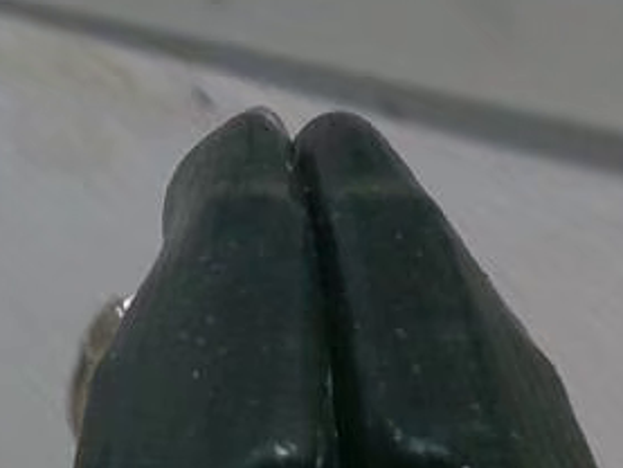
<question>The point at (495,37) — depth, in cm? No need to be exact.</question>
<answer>19 cm</answer>
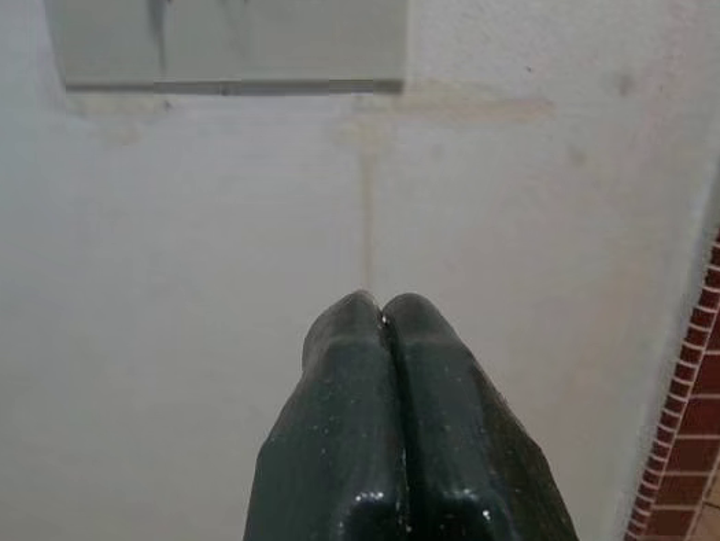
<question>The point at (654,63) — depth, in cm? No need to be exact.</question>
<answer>45 cm</answer>
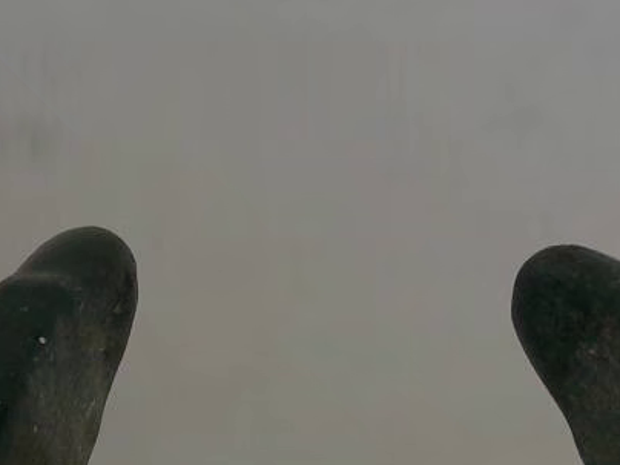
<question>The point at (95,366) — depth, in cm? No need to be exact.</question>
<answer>8 cm</answer>
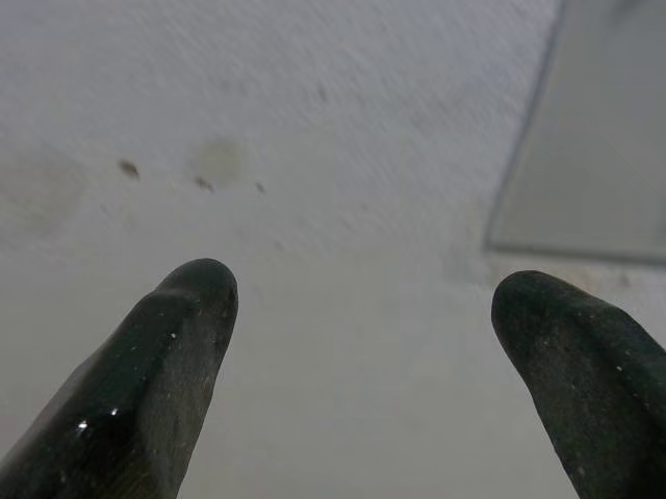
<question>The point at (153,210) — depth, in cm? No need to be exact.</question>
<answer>23 cm</answer>
